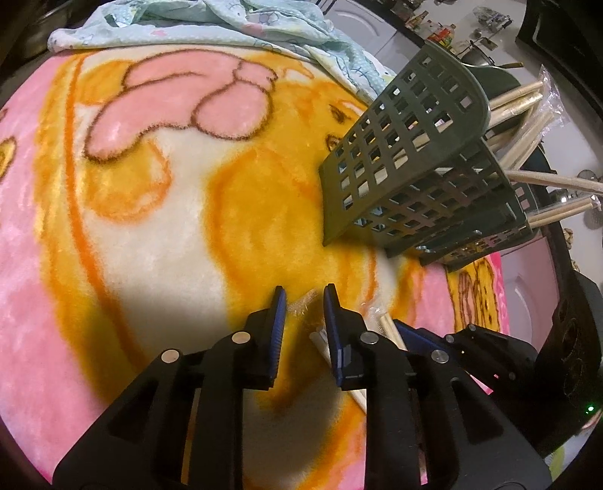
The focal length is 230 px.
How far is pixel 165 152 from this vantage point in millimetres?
114

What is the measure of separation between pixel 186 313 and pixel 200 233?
40 mm

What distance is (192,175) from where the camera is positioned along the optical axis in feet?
0.387

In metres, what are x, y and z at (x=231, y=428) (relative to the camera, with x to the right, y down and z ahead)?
(-0.017, 0.047, 0.042)

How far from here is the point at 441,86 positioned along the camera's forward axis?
74 millimetres

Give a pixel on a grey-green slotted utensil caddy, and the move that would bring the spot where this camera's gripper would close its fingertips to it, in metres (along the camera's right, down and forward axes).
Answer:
(414, 169), offset (0.049, -0.065, -0.042)

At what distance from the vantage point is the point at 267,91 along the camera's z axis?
0.177m

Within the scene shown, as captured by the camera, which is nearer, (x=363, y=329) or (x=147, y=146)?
(x=363, y=329)

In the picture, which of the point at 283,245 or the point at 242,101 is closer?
the point at 283,245

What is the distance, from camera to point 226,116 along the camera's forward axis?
145 millimetres

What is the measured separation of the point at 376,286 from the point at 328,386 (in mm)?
76

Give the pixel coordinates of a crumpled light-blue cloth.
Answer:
(225, 26)

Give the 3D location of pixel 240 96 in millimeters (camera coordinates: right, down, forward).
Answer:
(-50, -118, 160)

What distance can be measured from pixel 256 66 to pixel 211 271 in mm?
212

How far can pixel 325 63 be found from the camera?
0.239m

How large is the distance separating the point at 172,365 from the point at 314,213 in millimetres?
119

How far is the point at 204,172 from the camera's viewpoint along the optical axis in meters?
0.122

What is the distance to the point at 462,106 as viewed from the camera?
6.5 centimetres

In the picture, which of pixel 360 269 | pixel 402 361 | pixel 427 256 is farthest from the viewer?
pixel 427 256
